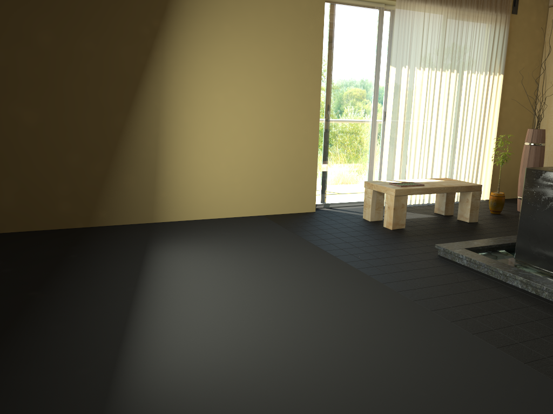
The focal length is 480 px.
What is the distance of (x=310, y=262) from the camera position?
3569mm

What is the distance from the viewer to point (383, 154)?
552cm

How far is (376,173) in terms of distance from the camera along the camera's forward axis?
5814 mm

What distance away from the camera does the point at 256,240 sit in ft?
13.6

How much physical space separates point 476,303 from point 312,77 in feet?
9.75

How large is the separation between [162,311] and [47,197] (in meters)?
2.18

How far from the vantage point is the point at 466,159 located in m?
6.06

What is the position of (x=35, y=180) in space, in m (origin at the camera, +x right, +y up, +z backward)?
(-2.08, 0.17, -4.14)

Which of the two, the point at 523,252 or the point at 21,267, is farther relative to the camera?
the point at 523,252

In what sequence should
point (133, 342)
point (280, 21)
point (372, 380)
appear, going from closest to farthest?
point (372, 380), point (133, 342), point (280, 21)

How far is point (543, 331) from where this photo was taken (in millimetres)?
2542

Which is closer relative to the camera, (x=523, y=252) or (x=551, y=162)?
(x=523, y=252)

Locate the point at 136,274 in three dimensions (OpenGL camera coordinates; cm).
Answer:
(-94, -50, -321)

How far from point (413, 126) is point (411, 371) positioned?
3980mm

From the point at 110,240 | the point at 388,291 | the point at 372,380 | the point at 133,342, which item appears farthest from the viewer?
the point at 110,240

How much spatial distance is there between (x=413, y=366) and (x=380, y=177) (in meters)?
3.87

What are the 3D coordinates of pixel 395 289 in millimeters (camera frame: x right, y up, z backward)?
(764, -578, -3087)

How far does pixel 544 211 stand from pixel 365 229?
161 centimetres

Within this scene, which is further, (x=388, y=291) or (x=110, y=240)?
(x=110, y=240)

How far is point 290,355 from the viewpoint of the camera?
7.30ft

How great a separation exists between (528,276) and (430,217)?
6.81ft

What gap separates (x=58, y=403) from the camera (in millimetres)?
1819

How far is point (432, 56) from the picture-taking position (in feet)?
18.2
